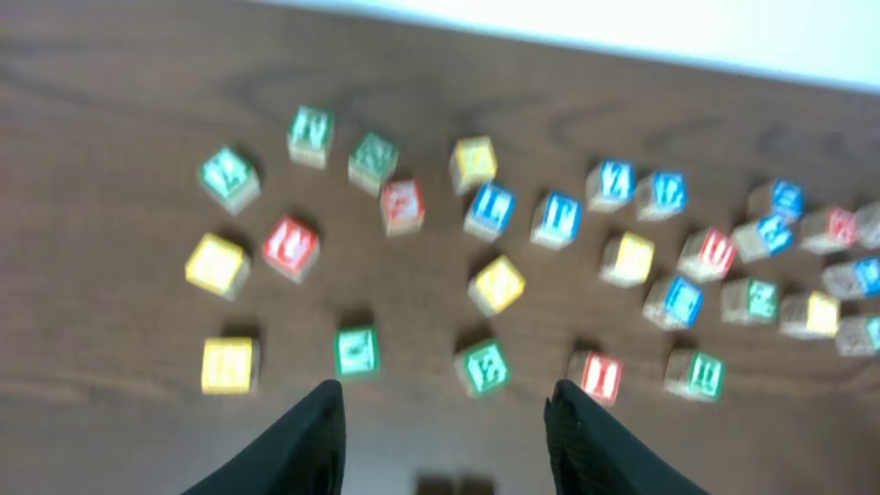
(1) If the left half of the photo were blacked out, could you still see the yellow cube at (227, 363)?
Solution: No.
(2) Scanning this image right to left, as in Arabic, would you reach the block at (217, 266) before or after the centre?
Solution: After.
